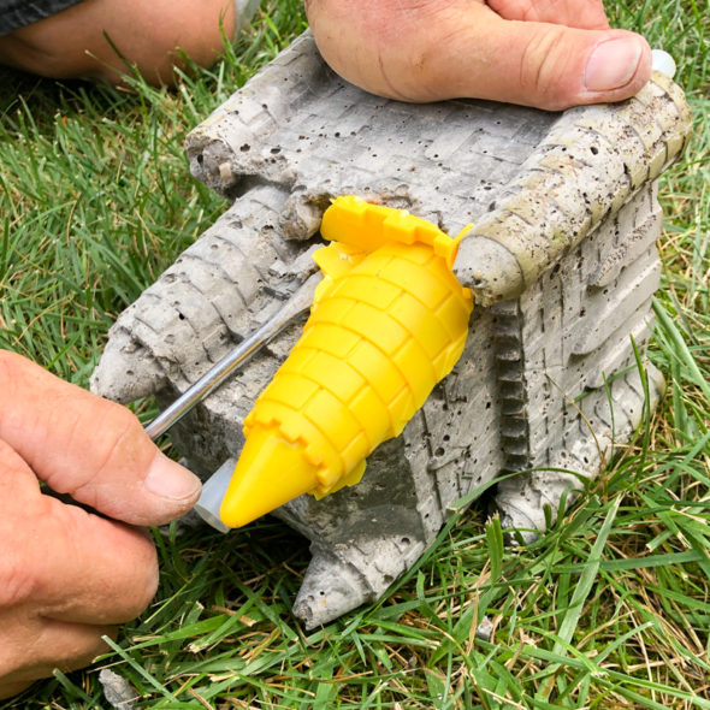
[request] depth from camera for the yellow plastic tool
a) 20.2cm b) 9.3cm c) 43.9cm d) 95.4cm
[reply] c
